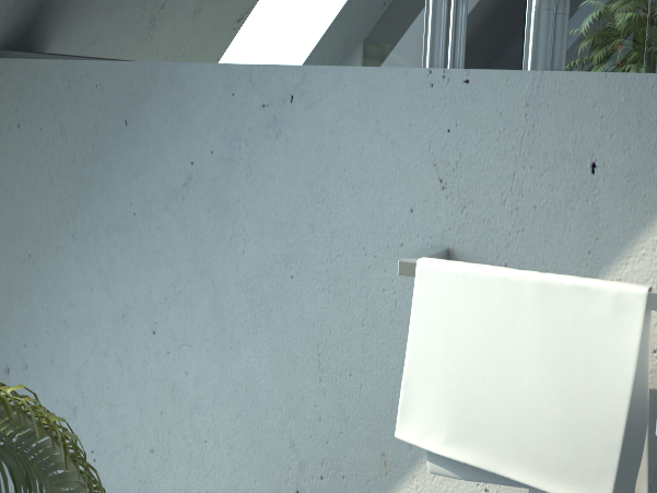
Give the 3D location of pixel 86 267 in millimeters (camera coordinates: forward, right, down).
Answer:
(2441, -617, 54)

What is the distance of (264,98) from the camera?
2.15 metres

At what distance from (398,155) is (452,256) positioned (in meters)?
0.23

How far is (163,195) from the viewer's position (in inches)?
90.7

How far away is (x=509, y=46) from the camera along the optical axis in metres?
2.02

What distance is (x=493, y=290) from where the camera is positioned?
1770 millimetres

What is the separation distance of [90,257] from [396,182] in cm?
86

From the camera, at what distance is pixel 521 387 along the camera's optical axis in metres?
1.77

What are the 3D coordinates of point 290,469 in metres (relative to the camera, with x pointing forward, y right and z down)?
(2.25, -0.09, 0.51)

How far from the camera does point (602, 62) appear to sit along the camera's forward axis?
6.39ft

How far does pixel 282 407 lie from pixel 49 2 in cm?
124

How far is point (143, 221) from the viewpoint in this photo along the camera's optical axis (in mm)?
2341

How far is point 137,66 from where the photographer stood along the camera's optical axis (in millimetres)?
2288

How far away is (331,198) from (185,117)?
1.37 feet

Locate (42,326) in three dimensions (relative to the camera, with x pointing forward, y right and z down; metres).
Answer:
(2.54, -0.76, 0.21)

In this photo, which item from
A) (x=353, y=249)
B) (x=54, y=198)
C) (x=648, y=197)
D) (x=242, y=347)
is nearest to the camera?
(x=648, y=197)

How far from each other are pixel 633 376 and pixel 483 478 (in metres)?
0.36

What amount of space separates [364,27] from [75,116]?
770mm

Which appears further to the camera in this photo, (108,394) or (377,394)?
(108,394)

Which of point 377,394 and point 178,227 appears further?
point 178,227

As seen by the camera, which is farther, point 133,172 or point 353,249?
point 133,172

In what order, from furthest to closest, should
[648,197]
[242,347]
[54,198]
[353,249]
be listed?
[54,198], [242,347], [353,249], [648,197]

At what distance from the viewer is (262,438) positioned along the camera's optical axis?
2.28m
